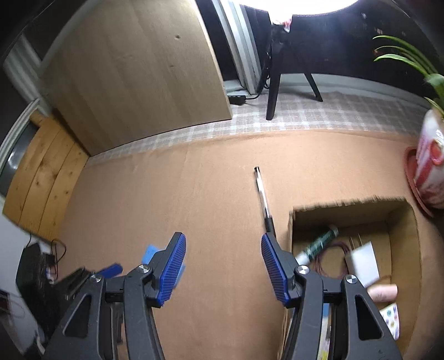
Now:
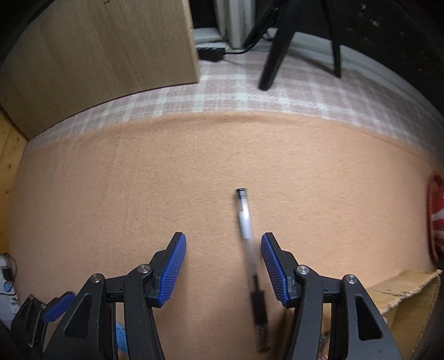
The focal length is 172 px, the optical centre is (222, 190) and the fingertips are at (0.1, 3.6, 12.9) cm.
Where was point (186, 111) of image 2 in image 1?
[226, 135]
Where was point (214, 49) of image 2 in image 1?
[239, 96]
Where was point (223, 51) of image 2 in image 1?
[244, 97]
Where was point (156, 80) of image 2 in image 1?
[206, 117]
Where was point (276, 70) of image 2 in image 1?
[275, 102]
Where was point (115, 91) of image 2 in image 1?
[178, 123]
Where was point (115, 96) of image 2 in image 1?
[178, 127]
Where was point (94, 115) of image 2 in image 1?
[163, 138]
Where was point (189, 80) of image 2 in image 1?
[227, 117]
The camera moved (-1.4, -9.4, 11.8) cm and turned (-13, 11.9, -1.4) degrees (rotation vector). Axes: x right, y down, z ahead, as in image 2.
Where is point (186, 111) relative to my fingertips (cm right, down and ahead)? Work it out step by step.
In image 1: (226, 135)
Lens distortion: too large to triangulate
Depth ≈ 17.5 cm
Right of the camera ≈ -4.0 cm
Down from the camera ≈ -8.8 cm
From the fingertips = (right, down, depth) − fingertips = (-4.0, -8.8, 17.5) − (0.1, 3.6, 12.9) = (-4.1, -12.4, 4.6) cm
Between the fingers? no
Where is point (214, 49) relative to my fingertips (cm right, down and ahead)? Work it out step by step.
In image 1: (239, 96)
Lens distortion: too large to triangulate
Depth ≈ 19.2 cm
Right of the camera ≈ -1.2 cm
Down from the camera ≈ -21.1 cm
From the fingertips = (right, down, depth) − fingertips = (-1.2, -21.1, 19.2) − (0.1, 3.6, 12.9) = (-1.3, -24.7, 6.3) cm
Between the fingers? no
